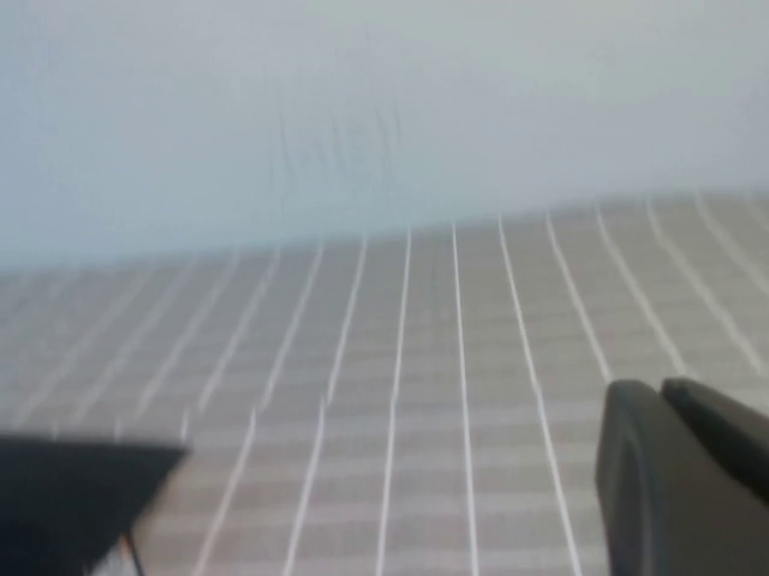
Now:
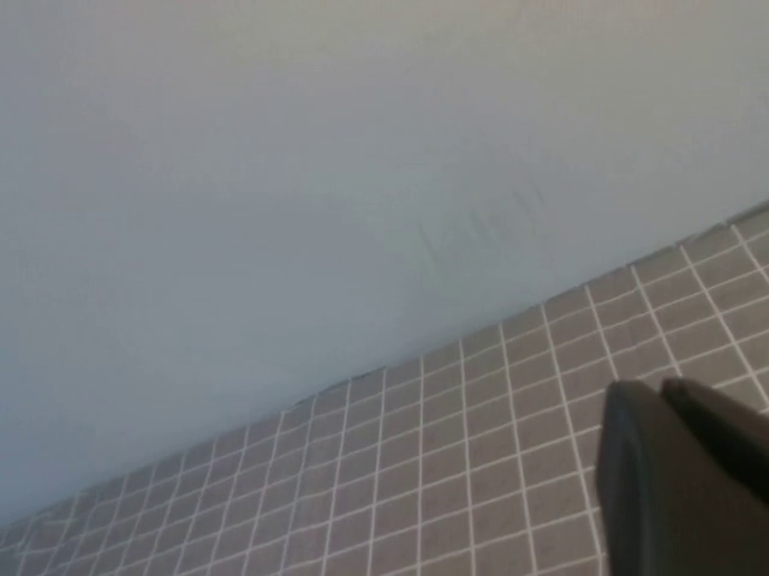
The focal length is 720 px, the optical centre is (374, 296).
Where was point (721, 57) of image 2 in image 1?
[577, 48]
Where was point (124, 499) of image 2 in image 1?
out of view
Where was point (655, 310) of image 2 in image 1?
[457, 254]
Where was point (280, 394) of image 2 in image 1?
[78, 245]
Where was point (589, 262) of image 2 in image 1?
[417, 208]
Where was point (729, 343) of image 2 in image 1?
[507, 281]
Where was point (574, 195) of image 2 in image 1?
[423, 133]
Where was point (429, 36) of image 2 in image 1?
out of view
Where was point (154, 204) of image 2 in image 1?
out of view
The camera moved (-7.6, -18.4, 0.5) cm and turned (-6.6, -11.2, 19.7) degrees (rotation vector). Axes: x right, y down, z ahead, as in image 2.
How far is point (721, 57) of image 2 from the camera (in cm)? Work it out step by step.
In image 1: (577, 48)
Lens distortion: small
Corrected for the turn = (577, 48) rotated by (6.6, 11.2, -19.7) degrees = (627, -156)
Disparity in y = -156 - 57 = -213 px
Pixels from centre = -156 - 296 = -452 px
Depth = (focal length * move down - pixels from centre * move ahead) / disparity = (720 * (-18.4) - (-452) * 0.5) / (-213) = (-13248 - (-226)) / (-213) = -13022 / (-213) = 61.1 cm
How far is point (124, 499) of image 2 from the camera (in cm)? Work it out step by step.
In image 1: out of view, so can't triangulate
Depth: about 92.0 cm
